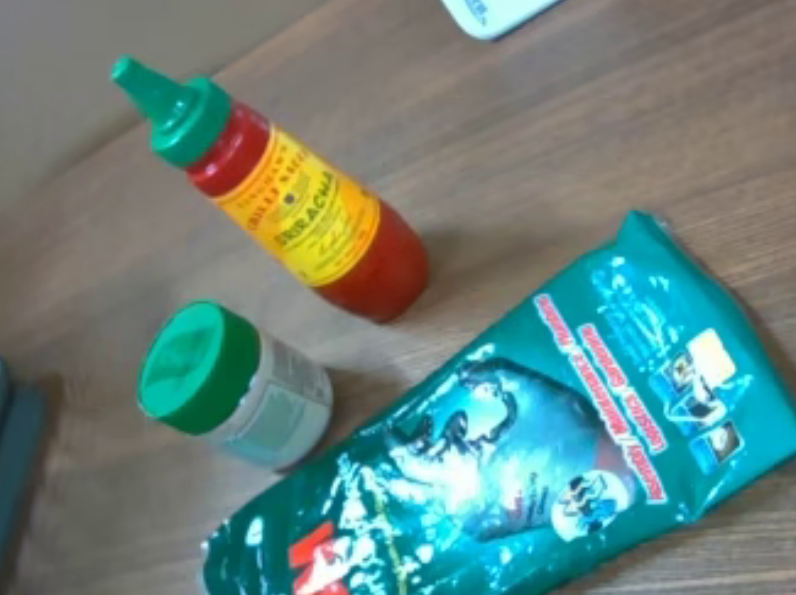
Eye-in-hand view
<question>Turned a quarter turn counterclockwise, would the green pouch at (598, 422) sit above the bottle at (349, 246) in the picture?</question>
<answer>Yes</answer>
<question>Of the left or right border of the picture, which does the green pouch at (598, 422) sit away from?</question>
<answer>Left</answer>
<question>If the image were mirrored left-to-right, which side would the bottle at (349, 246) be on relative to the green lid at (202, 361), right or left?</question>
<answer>Left</answer>
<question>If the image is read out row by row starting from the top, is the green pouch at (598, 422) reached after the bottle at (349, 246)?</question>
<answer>Yes</answer>
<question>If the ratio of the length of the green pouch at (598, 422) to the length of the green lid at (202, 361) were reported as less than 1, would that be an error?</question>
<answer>Yes</answer>
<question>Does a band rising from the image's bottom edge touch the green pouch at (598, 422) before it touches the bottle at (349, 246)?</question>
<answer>Yes</answer>
